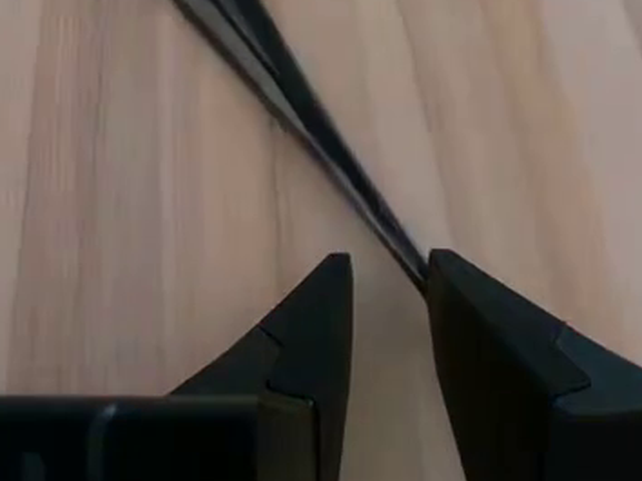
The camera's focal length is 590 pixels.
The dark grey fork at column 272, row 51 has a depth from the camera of thirteen centimetres.
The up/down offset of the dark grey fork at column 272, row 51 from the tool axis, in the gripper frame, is three centimetres up.
